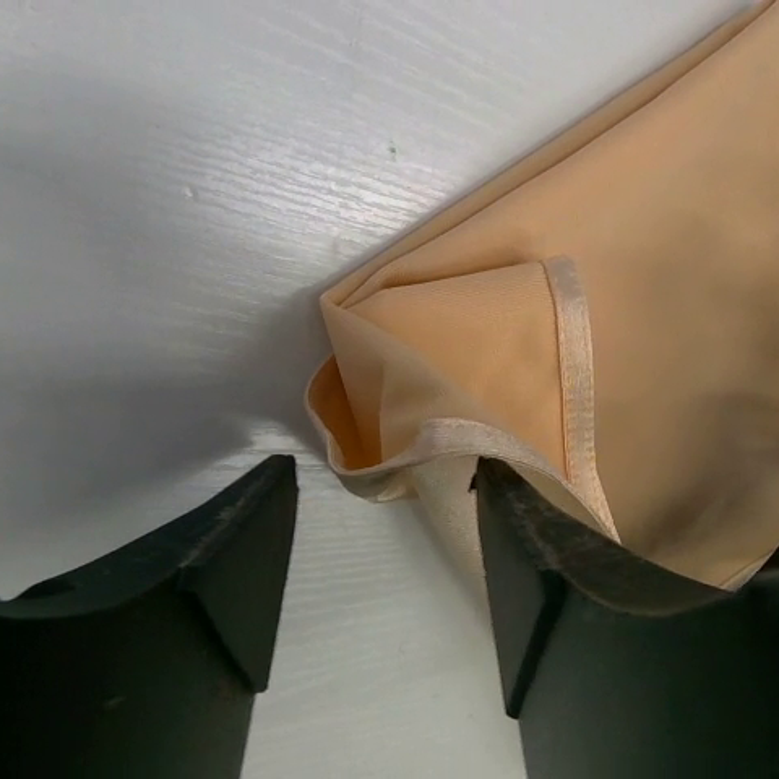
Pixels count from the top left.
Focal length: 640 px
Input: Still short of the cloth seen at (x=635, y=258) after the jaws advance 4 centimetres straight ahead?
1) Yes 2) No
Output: 1) Yes
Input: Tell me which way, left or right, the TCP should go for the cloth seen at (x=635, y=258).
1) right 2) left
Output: 1) right
